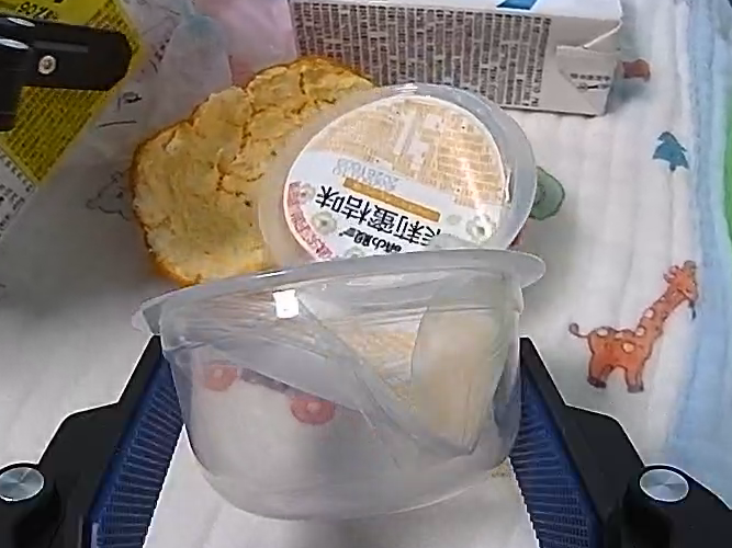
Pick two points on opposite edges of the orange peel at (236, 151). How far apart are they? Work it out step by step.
True size ≈ 7.2 cm
Opposite edges: (164, 277), (287, 62)
Size in the image = √((287 - 164)² + (277 - 62)²) = 248 px
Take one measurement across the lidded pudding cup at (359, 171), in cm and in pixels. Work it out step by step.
True size ≈ 7.0 cm
Opposite edges: (264, 180), (532, 155)
Size in the image = √((532 - 264)² + (180 - 155)²) = 269 px
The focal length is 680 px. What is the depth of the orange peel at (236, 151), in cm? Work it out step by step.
Distance = focal length × true size / size in the image = 680 × 7.2 / 248 = 19.7 cm
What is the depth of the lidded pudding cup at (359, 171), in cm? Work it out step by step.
Distance = focal length × true size / size in the image = 680 × 7.0 / 269 = 17.7 cm
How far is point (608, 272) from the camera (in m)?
0.18
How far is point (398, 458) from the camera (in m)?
0.09
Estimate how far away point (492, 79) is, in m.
0.22
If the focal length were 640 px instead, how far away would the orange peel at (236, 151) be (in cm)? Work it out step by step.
Distance = focal length × true size / size in the image = 640 × 7.2 / 248 = 18.6 cm
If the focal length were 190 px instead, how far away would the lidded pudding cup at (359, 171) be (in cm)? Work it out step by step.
Distance = focal length × true size / size in the image = 190 × 7.0 / 269 = 4.9 cm
